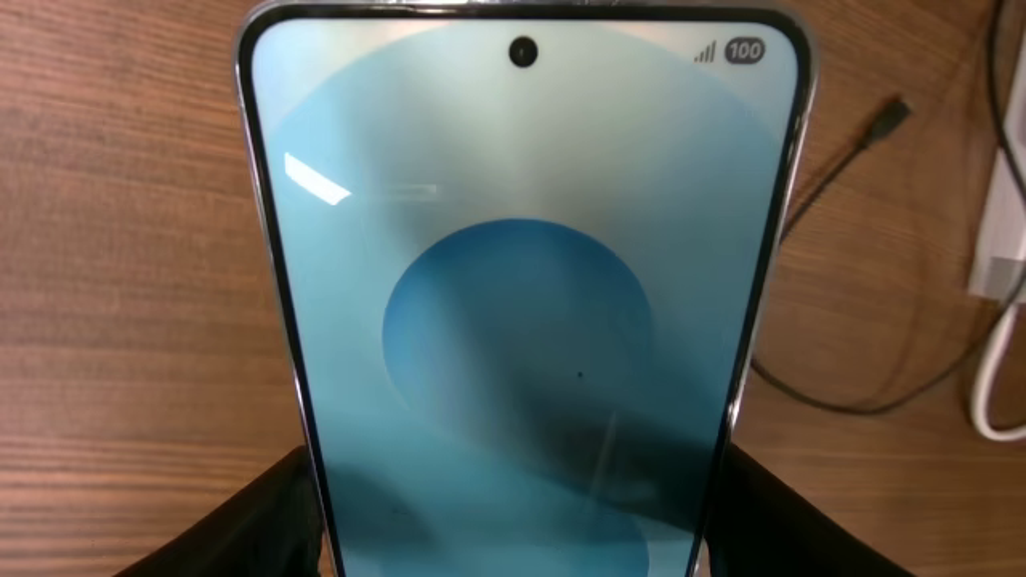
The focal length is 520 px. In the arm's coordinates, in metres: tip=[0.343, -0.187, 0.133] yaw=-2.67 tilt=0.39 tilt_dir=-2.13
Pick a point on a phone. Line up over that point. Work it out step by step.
Phone: pixel (525, 157)
Going straight down, the gripper lands at: (508, 473)
Error right in the picture ≈ -0.002 m
Error up in the picture ≈ 0.056 m
Picture right, in the arm's axes = (cos(yaw), sin(yaw)) = (cos(-2.67), sin(-2.67)) = (-0.891, -0.454)
Picture up, in the arm's axes = (-sin(yaw), cos(yaw)) = (0.454, -0.891)
Move = error right * picture right + error up * picture up = -0.002 * (-0.891, -0.454) + 0.056 * (0.454, -0.891) = (0.027, -0.049) m
Target = tip + move = (0.343, -0.187) + (0.027, -0.049) = (0.370, -0.236) m
Length of the move = sqrt(0.027^2 + (-0.049)^2) = 0.056 m
Lined up to begin with (within 0.02 m)? 0.056 >= 0.02, so no
